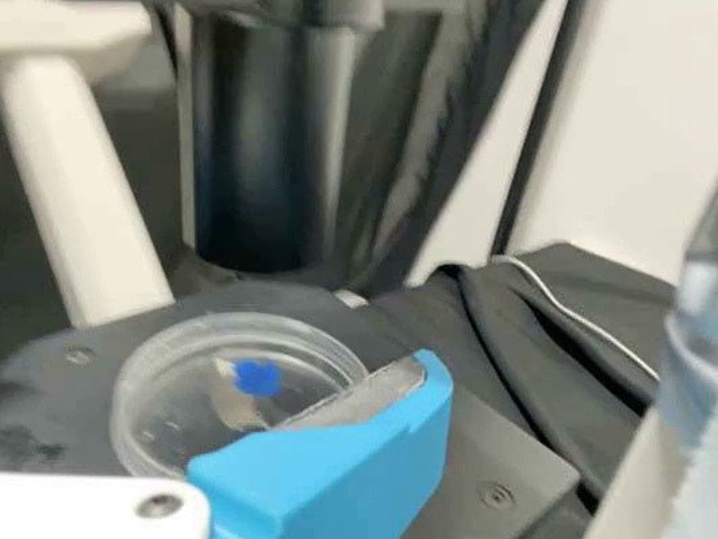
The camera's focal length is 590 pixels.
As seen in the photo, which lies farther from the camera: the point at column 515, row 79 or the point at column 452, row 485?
The point at column 515, row 79.

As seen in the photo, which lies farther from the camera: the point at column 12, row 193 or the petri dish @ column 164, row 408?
The point at column 12, row 193.

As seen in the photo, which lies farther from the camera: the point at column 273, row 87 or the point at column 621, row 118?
The point at column 621, row 118.

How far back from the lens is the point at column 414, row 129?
About 126 cm.

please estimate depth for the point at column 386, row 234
About 142 cm.

